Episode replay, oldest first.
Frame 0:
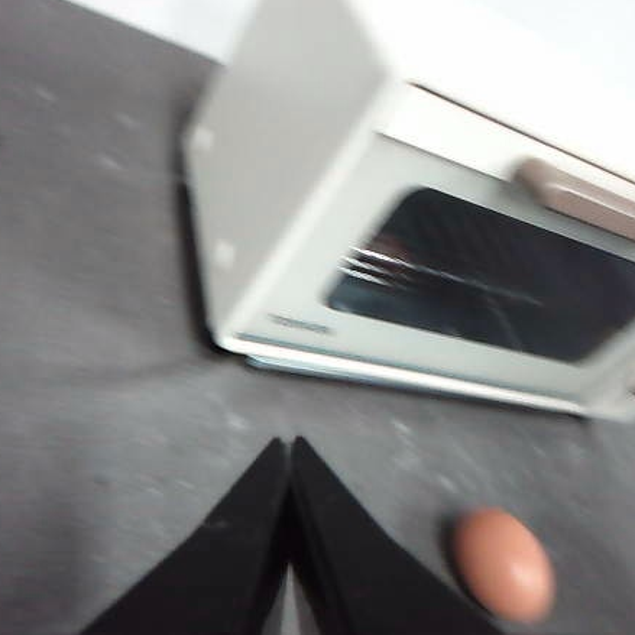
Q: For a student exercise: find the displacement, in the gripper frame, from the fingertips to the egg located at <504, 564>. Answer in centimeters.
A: 11.1 right / 18.2 down / 17.0 forward
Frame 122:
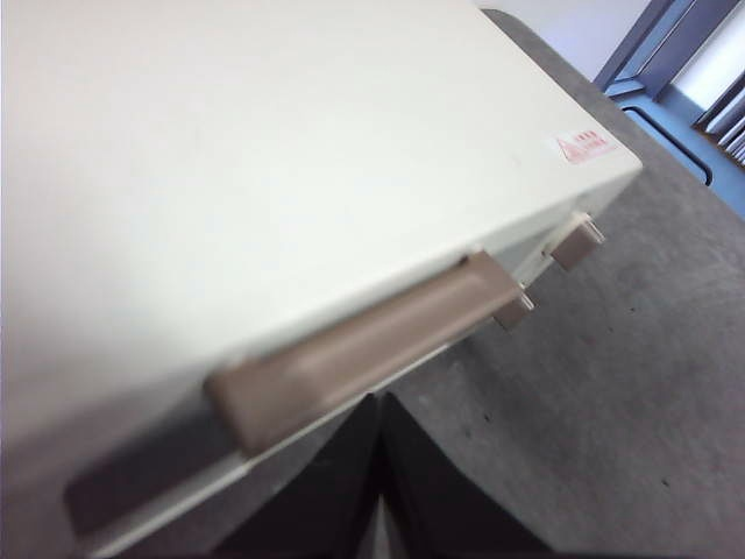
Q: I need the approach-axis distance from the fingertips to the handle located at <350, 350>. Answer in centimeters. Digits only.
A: 5.4
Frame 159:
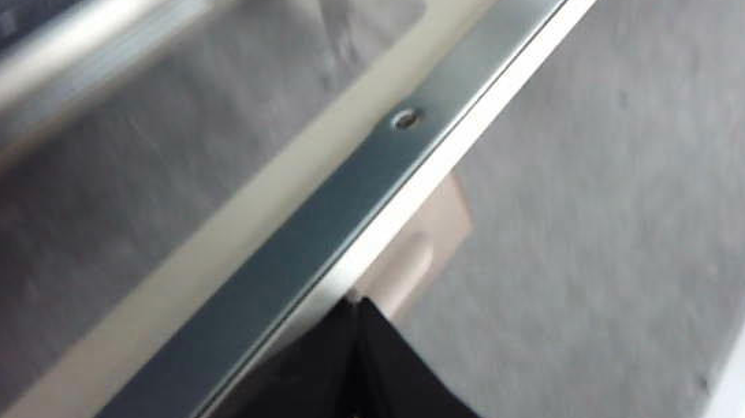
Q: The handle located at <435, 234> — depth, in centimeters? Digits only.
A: 16.8
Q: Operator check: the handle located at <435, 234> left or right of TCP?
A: right
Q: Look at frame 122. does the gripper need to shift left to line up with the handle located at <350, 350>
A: yep
